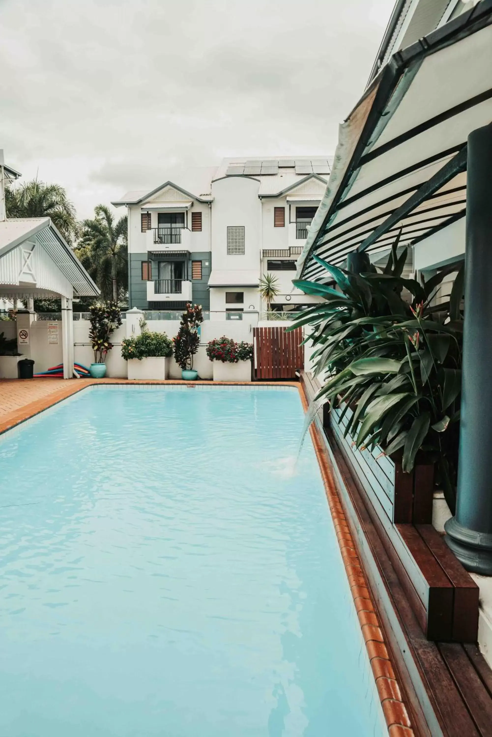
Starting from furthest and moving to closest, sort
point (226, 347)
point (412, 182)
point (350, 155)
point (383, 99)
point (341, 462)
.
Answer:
point (226, 347)
point (341, 462)
point (412, 182)
point (350, 155)
point (383, 99)

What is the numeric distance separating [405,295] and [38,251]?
893 cm

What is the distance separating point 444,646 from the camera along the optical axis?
6.64 feet

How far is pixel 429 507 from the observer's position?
2752 millimetres

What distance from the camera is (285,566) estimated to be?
380 centimetres

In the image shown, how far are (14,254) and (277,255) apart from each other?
14632mm

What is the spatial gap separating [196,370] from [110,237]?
26545 mm

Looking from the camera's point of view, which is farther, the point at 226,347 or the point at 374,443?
the point at 226,347

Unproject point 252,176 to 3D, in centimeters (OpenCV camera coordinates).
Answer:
(32, -966, 2630)

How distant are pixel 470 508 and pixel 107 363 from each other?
534 inches

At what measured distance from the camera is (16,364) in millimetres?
14492

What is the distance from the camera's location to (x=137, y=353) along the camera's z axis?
13945 mm

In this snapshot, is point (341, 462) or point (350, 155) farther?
point (341, 462)

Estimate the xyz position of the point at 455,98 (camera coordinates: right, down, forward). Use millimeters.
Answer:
(963, -1243, 2410)

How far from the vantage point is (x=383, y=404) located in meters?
2.81

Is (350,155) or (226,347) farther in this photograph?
(226,347)

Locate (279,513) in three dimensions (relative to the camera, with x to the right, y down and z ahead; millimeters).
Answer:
(308, 1338, 4840)

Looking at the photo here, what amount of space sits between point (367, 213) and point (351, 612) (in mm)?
3219

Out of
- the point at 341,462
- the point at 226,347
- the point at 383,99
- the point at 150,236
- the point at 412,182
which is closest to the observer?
the point at 383,99

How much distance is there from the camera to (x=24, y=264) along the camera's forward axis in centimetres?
1215

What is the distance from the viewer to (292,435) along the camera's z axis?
316 inches

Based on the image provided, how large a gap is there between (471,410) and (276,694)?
5.34ft

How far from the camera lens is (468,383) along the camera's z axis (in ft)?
7.51
